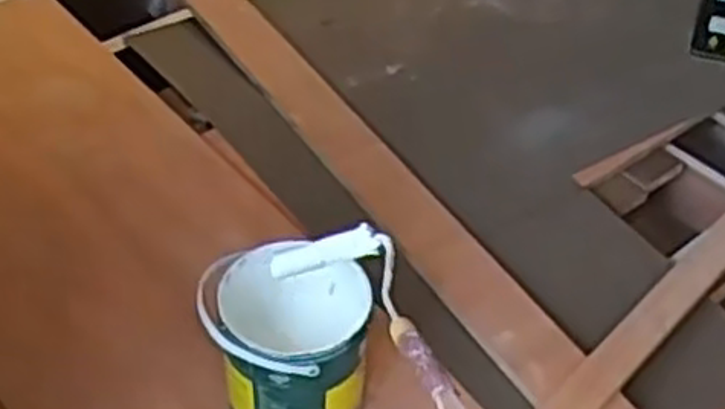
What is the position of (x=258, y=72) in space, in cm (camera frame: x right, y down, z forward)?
(-17.0, -21.6, 171.4)

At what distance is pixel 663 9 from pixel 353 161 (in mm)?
735

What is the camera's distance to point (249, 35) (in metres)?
1.79

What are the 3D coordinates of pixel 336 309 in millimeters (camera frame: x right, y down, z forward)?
(-31, 125, 1237)

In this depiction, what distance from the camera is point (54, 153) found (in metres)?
1.54

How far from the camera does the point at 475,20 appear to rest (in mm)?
1945

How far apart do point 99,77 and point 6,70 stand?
0.499 ft

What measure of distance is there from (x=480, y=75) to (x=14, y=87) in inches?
30.41

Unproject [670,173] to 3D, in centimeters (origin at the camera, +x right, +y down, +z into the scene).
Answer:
(52.4, -5.3, 175.4)

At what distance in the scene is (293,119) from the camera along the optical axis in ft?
5.47

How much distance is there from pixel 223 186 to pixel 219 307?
16.87 inches

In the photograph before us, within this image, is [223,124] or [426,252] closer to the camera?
[426,252]

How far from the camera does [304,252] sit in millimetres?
1079

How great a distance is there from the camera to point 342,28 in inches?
75.54

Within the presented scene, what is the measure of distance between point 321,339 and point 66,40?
827 millimetres

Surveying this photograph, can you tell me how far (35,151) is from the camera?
154.5cm

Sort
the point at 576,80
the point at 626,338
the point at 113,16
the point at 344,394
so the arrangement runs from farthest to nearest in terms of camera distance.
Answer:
the point at 113,16
the point at 576,80
the point at 626,338
the point at 344,394

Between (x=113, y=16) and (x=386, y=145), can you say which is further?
(x=113, y=16)

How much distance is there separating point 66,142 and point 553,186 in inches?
29.24

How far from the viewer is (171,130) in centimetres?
158.9

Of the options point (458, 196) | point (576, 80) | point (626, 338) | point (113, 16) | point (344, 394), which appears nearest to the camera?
point (344, 394)

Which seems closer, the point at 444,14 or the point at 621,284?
the point at 621,284

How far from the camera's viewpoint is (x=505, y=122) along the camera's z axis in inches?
67.78
